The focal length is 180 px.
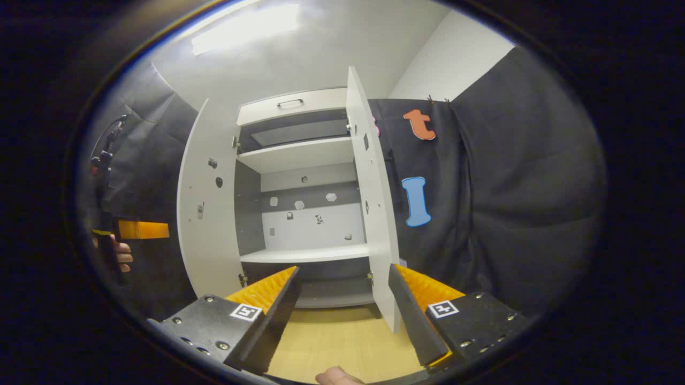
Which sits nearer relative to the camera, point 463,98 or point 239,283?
point 239,283

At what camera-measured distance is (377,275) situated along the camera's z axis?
388 mm

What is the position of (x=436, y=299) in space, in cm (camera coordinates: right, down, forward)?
(6.0, 7.6, 8.0)

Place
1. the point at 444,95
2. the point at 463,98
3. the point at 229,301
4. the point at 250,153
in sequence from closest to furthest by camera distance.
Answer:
the point at 229,301, the point at 250,153, the point at 463,98, the point at 444,95

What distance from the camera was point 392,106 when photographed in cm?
91.2

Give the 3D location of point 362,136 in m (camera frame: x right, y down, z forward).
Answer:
(0.043, -0.156, 0.368)

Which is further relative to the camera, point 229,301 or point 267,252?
point 267,252

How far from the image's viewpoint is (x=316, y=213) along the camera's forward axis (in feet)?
2.420

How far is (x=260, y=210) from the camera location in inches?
27.93

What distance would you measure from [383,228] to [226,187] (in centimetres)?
47.2

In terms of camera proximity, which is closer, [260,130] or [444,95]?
[260,130]

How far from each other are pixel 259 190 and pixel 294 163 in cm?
21.6

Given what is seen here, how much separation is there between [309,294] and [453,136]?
45.85 inches

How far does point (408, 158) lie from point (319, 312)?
3.124 feet

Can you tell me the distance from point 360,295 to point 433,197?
63.0 centimetres

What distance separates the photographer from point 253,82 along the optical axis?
1.307m

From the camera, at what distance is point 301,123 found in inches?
24.17

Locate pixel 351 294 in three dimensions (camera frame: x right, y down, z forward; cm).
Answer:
(2.9, 42.1, 55.3)

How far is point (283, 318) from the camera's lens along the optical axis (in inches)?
3.27

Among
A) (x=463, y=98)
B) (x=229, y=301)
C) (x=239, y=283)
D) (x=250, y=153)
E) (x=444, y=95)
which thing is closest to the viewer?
(x=229, y=301)

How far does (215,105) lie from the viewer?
1.111ft

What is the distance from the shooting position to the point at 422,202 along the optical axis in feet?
2.613

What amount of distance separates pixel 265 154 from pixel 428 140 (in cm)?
82.5
